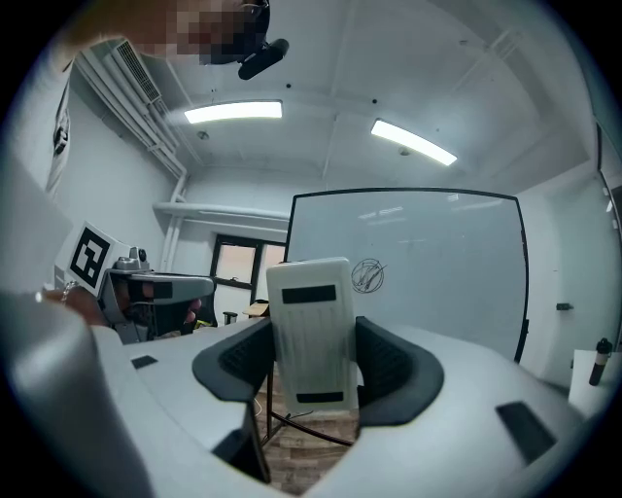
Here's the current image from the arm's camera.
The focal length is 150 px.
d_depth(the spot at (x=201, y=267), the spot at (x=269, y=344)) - 219.5 centimeters
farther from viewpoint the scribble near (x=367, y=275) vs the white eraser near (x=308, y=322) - the scribble
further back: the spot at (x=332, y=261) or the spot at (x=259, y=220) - the spot at (x=259, y=220)
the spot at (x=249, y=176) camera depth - 247.4 centimeters
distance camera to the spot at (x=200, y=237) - 233.5 centimeters
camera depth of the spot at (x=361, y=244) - 60.6 centimeters
